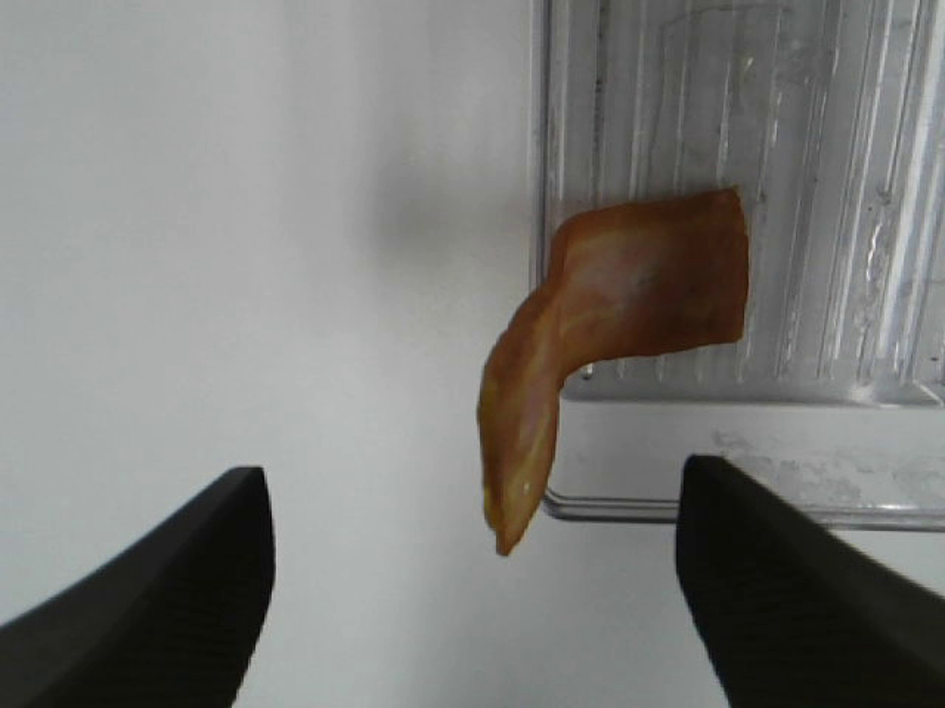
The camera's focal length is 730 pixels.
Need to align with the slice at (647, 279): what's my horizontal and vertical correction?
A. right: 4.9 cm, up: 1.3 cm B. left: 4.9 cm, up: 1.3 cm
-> A. right: 4.9 cm, up: 1.3 cm
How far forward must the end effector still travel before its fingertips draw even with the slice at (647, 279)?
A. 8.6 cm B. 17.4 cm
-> A. 8.6 cm
